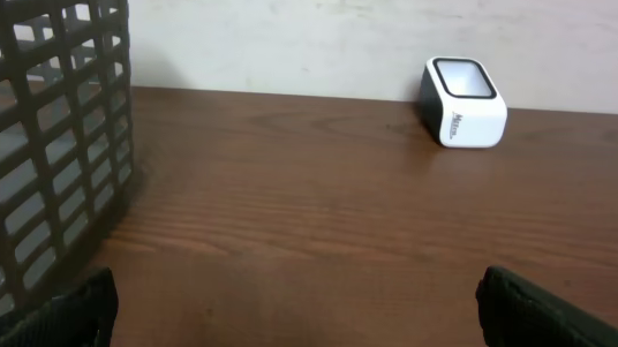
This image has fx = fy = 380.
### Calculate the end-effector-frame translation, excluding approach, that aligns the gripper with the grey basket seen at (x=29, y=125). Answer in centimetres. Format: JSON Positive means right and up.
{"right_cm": -14.0, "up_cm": 0.1}

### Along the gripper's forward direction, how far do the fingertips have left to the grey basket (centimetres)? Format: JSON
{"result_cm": 11.3}

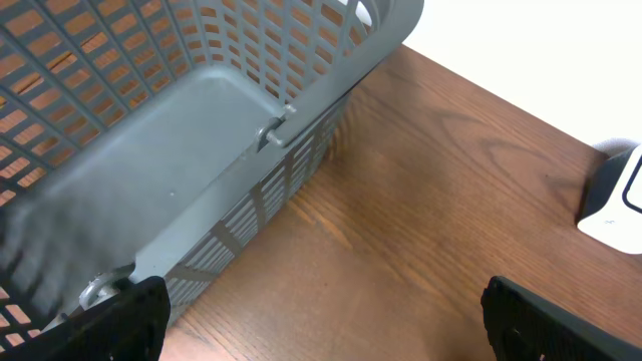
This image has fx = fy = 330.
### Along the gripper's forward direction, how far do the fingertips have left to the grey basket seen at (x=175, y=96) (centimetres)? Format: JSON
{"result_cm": 38.6}

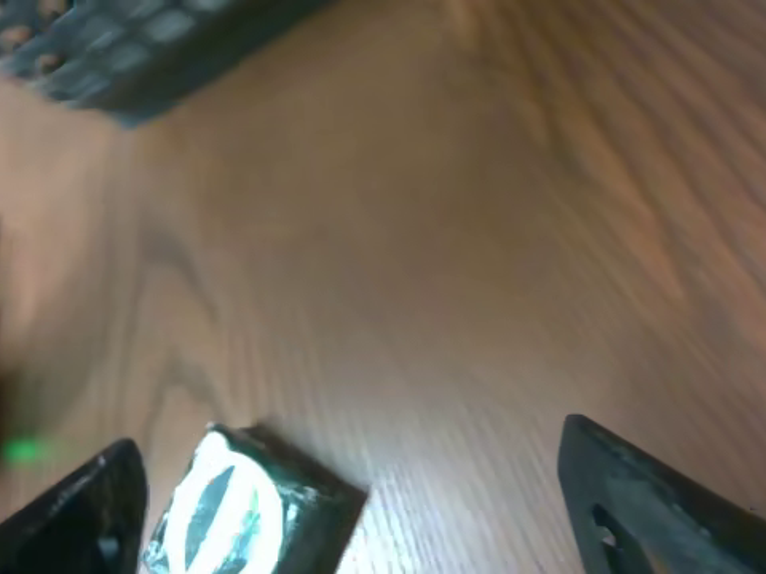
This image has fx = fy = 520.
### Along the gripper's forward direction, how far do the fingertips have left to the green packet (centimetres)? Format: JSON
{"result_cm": 6.7}

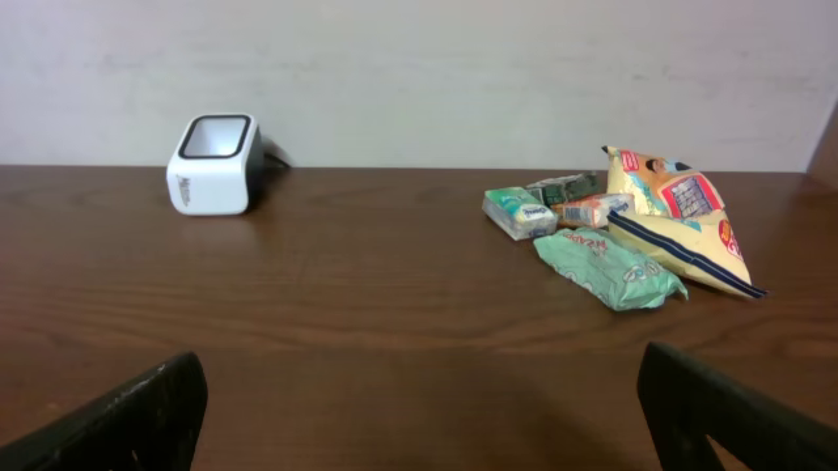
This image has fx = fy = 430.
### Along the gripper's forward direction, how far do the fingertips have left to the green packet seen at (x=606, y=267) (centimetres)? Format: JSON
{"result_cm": 24.1}

